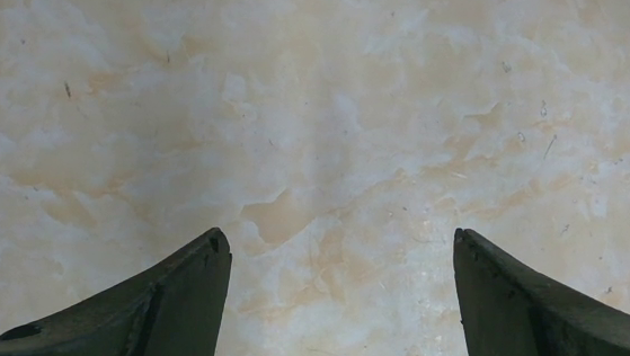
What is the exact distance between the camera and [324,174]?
0.29m

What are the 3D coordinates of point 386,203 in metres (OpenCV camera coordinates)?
(0.044, 0.016, 0.297)

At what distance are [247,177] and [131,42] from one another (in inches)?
3.91

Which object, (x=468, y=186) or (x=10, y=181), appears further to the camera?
(x=468, y=186)

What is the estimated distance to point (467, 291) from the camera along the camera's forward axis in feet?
0.43

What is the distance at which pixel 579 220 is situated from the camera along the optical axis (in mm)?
317

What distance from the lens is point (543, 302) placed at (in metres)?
0.09

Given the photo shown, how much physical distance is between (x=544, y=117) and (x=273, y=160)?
18.2cm

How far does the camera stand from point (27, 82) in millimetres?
269

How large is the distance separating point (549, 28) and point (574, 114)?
6.0cm

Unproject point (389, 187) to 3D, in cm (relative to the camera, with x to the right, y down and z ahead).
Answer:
(4.6, 0.6, 29.7)

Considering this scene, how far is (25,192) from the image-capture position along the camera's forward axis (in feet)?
0.88

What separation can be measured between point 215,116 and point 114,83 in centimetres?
5.8

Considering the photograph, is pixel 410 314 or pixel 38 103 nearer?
pixel 38 103

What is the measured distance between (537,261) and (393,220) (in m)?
0.10

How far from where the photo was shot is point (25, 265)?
0.27 m

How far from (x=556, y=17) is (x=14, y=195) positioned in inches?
13.70

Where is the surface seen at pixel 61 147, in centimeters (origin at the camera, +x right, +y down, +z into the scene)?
(-13.7, -1.7, 27.0)

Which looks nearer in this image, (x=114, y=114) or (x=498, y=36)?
(x=114, y=114)

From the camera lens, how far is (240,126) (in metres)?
0.28

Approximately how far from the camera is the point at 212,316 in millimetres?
131
